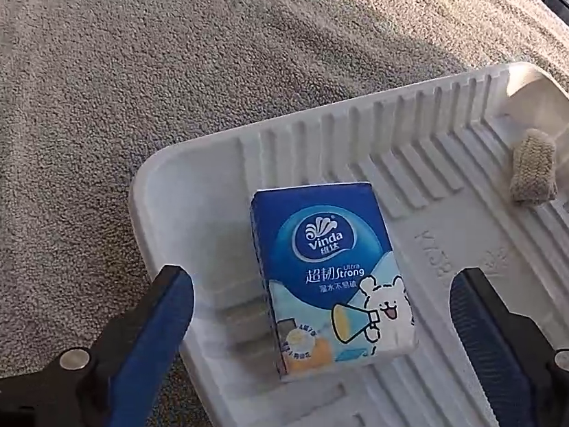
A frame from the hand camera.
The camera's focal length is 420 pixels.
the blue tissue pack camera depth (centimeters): 15
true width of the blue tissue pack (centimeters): 5
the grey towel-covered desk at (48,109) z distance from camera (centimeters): 20
